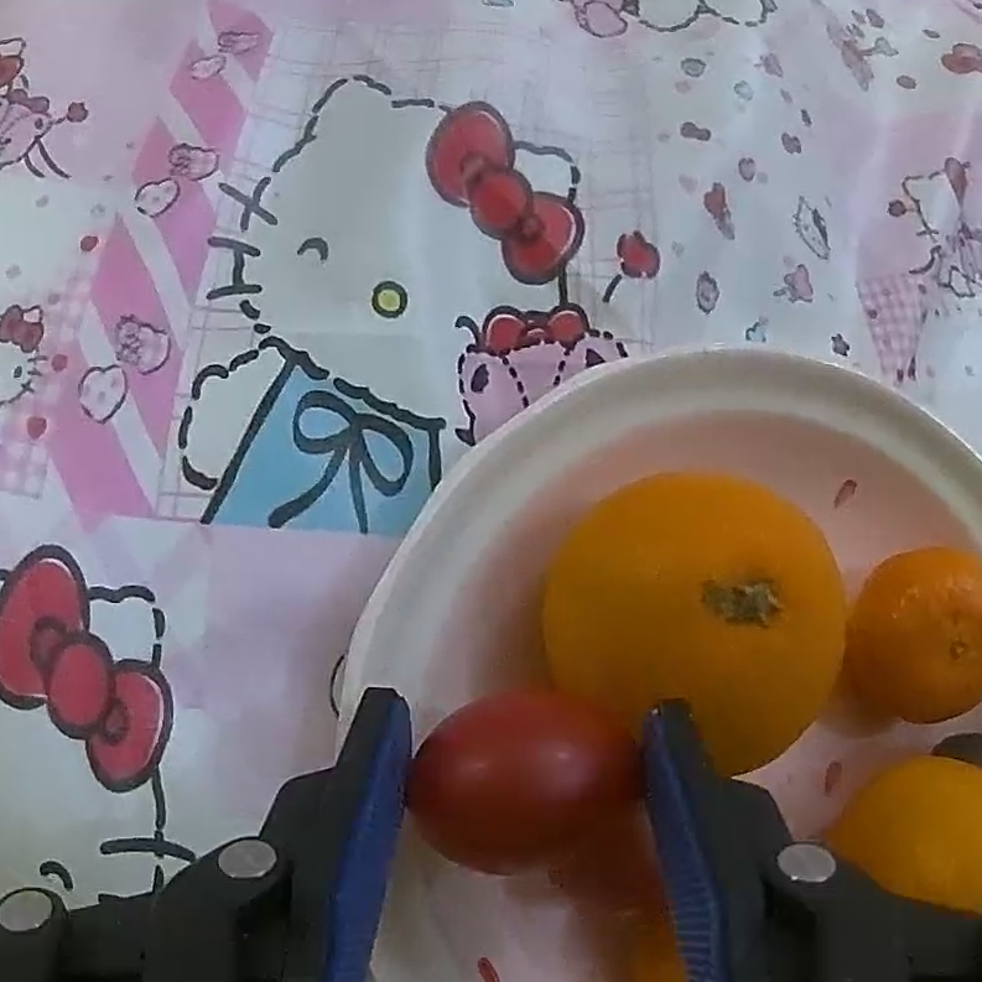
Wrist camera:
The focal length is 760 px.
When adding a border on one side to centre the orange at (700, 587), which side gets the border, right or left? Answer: right
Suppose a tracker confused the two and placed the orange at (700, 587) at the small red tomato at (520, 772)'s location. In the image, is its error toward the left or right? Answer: left
